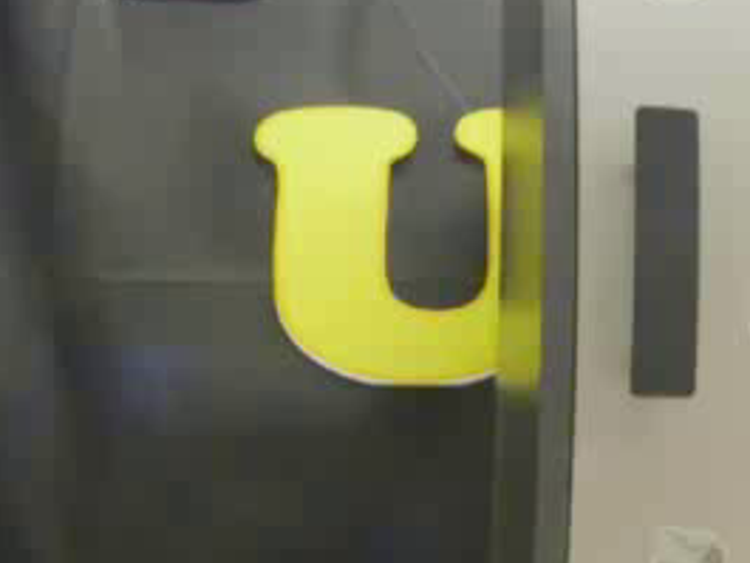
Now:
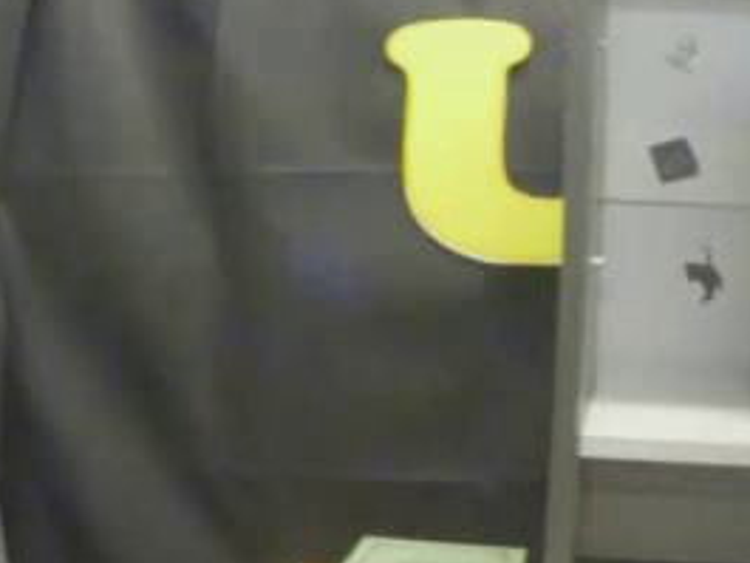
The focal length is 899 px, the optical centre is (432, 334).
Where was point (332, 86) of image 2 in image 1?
[189, 180]
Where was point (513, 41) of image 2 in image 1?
[397, 132]
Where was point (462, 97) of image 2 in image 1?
[339, 195]
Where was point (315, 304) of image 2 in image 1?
[171, 427]
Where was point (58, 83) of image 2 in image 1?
out of view
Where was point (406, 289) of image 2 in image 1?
[272, 415]
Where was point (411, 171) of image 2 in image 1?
[281, 279]
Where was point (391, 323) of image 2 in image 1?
[258, 453]
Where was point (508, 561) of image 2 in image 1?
out of view
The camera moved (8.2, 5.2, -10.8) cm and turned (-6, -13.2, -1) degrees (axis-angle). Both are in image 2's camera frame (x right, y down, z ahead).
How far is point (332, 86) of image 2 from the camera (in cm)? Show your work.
Match in image 1: (189, 180)
Lens distortion: too large to triangulate
Estimated depth ≈ 104.8 cm
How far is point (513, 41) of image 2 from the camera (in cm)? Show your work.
Match in image 1: (397, 132)
Lens distortion: too large to triangulate
Estimated depth ≈ 100.3 cm
